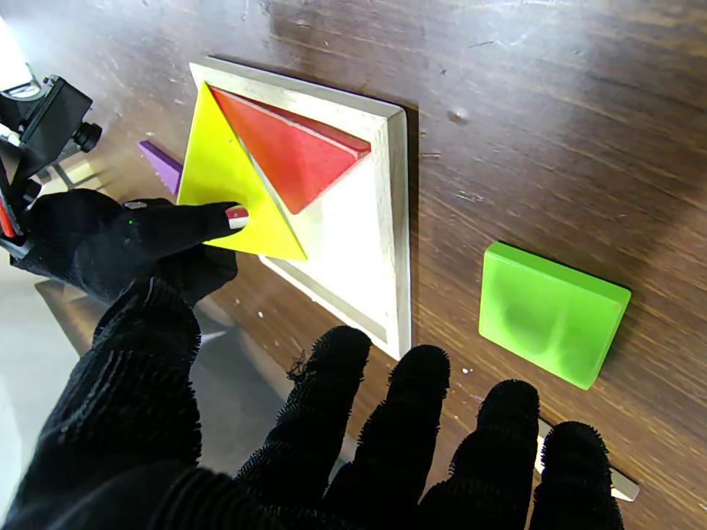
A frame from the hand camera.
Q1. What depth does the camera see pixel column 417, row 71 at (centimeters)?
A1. around 14.3 cm

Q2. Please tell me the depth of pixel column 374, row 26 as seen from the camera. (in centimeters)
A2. around 14.6 cm

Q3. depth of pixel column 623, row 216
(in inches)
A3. around 4.7 in

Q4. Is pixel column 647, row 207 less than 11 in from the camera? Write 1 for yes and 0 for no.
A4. 1

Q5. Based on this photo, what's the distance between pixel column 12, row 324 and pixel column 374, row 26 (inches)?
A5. around 34.9 in

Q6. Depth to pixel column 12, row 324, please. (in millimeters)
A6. around 727 mm

